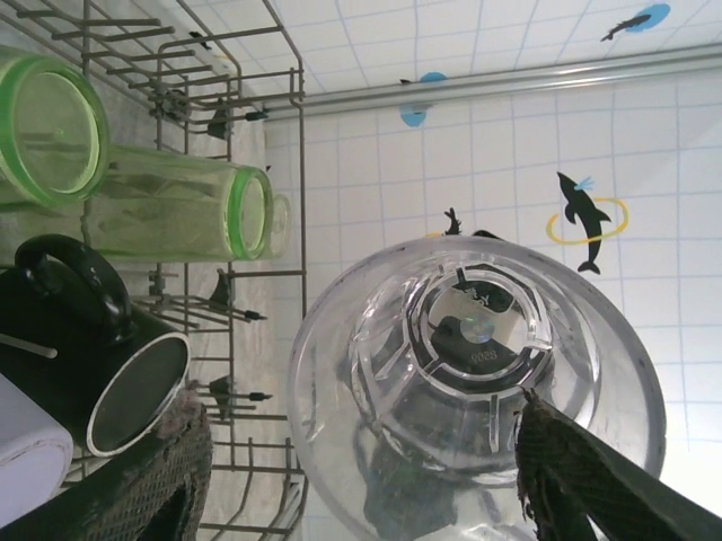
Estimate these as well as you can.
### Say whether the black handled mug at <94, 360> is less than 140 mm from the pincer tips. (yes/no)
no

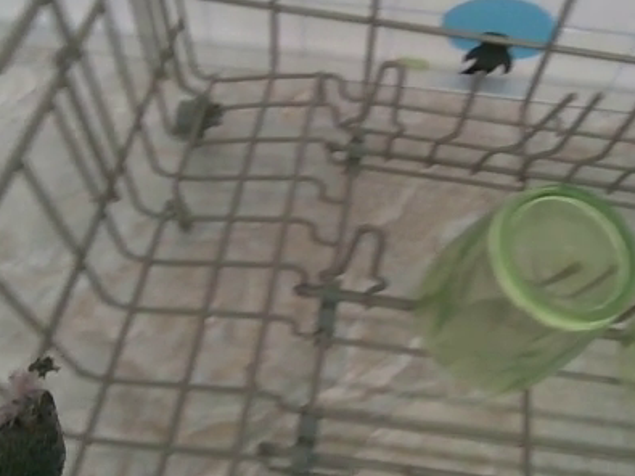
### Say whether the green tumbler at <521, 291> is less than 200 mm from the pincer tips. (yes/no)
yes

